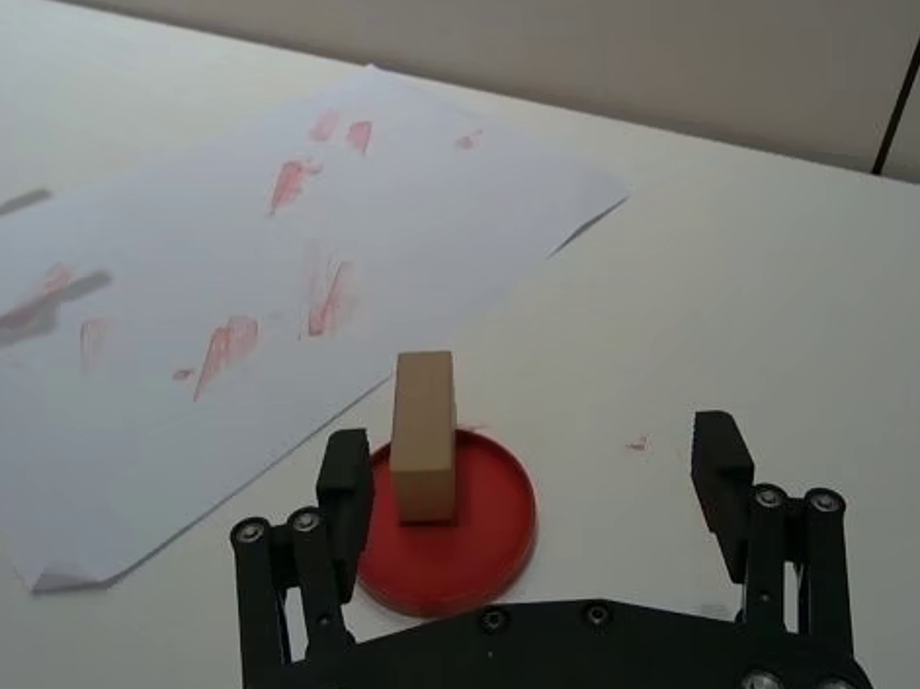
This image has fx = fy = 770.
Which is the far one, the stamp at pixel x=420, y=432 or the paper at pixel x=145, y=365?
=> paper
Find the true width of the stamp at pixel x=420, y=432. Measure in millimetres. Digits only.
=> 19
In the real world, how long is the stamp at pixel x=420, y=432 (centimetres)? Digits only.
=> 5.4
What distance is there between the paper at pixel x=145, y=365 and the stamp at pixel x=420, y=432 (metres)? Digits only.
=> 0.139
